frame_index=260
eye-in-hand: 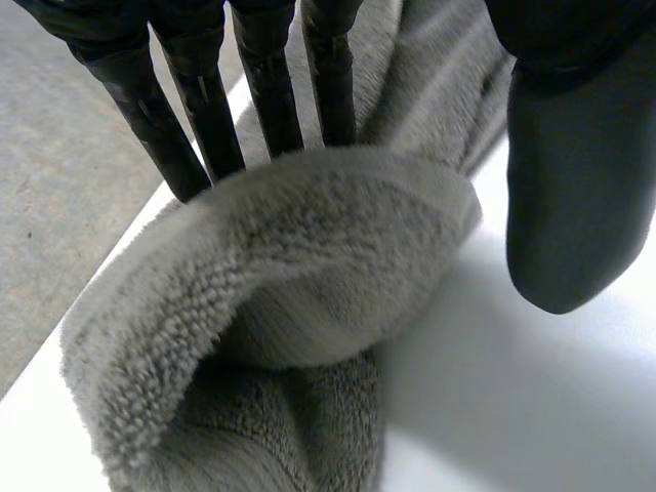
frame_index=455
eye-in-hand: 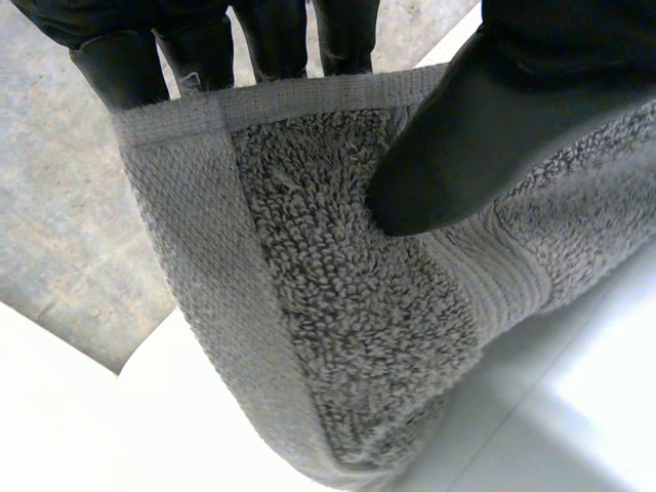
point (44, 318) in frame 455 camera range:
57.7 centimeters
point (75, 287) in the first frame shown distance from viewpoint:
60.5 centimeters
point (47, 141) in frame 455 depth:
53.7 centimeters
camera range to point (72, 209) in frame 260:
58.8 centimeters
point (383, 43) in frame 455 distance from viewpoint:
68.5 centimeters
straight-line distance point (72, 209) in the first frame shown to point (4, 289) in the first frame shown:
14.0 centimeters
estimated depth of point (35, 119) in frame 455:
52.7 centimeters
